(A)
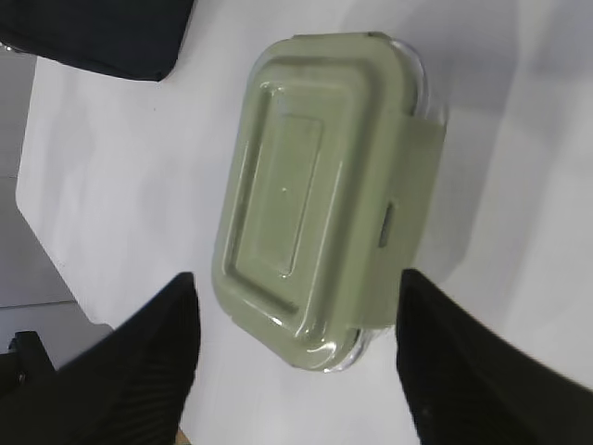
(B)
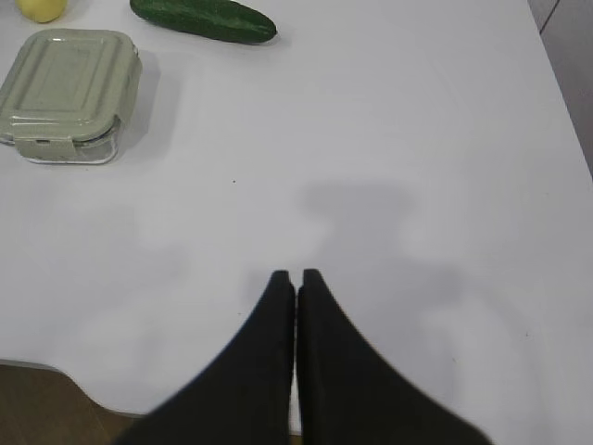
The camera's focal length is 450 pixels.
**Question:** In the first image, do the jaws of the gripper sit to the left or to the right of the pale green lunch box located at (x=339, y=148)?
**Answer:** left

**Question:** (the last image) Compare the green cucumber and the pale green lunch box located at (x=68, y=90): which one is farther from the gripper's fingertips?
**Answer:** green cucumber

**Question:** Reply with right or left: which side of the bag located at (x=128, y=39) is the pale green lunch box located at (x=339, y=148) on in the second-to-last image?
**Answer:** right

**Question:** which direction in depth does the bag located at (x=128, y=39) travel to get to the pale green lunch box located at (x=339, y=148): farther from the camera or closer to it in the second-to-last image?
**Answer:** closer

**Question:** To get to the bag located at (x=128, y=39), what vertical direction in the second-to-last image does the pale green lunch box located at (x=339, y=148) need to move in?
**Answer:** up

